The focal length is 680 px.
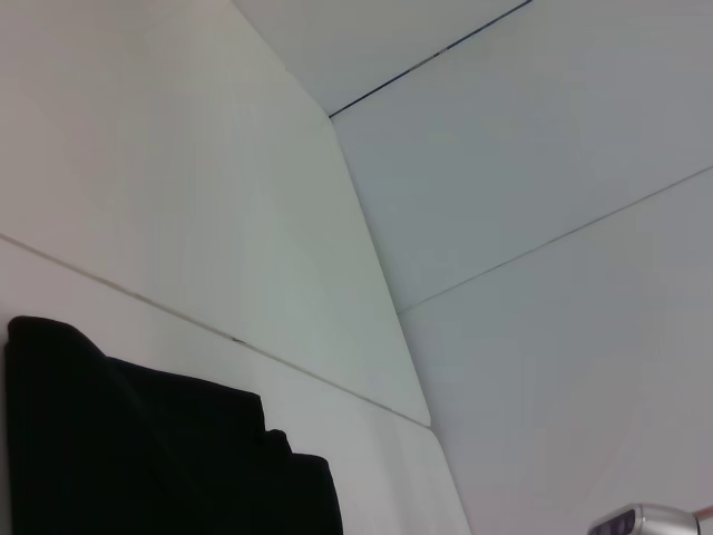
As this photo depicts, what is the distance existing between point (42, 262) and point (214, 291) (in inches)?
6.79

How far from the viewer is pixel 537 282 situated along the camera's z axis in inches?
35.76

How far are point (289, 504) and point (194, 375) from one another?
0.375 feet

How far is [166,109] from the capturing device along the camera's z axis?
605 mm

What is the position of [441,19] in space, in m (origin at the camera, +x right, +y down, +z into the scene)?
(0.142, -0.386, 1.049)

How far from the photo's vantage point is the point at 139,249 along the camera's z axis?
1.534ft

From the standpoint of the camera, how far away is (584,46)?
0.982 m

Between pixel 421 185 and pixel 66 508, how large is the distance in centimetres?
81.2

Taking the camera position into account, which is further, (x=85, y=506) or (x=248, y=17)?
(x=248, y=17)

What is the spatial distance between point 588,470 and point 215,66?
25.09 inches

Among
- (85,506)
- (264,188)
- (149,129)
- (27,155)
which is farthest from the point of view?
(264,188)

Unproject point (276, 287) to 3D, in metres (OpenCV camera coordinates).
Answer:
(-0.069, 0.015, 0.648)

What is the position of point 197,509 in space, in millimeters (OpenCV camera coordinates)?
(-85, 134, 383)

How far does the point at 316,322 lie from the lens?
0.698 m

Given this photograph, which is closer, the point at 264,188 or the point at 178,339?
the point at 178,339

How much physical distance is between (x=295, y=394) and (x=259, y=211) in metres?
0.206

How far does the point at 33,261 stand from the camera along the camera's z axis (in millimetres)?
370

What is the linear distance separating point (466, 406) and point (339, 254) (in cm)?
26.3

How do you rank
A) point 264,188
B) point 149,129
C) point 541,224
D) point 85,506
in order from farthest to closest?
point 541,224 → point 264,188 → point 149,129 → point 85,506

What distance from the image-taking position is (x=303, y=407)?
0.583 metres

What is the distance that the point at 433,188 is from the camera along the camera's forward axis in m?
1.034

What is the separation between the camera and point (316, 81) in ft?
3.641
